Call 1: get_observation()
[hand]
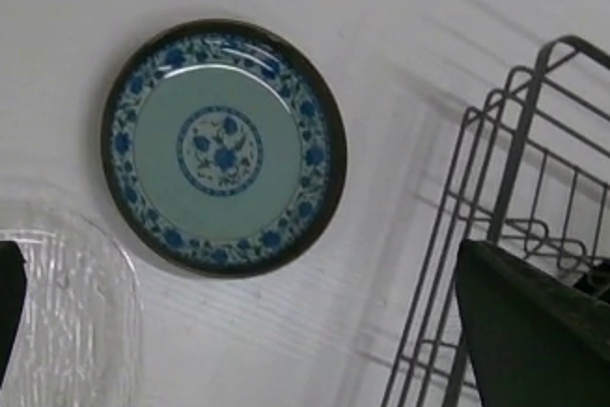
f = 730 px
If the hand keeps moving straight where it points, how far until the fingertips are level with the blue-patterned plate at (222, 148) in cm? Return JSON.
{"answer_cm": 20.3}
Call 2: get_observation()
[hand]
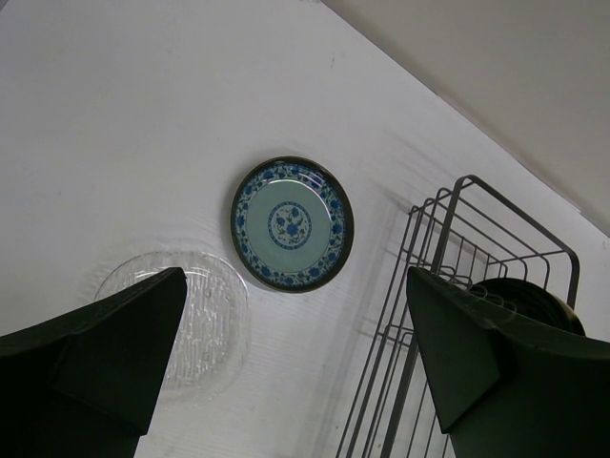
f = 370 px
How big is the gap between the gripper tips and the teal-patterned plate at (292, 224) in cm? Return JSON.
{"answer_cm": 27.4}
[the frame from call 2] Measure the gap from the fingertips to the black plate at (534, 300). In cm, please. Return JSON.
{"answer_cm": 42.4}
